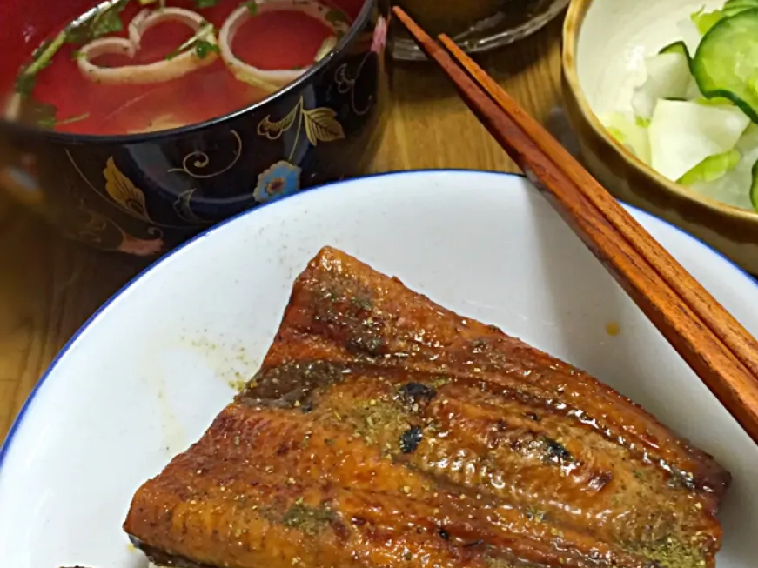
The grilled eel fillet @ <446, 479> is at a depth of 308 millimetres.
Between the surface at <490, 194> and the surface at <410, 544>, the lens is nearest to the surface at <410, 544>.
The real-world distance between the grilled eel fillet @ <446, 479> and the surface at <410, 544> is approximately 19 millimetres.
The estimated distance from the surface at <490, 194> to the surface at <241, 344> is 78 millimetres.
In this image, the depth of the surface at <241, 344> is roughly 367 millimetres.
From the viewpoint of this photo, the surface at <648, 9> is 455 millimetres away.
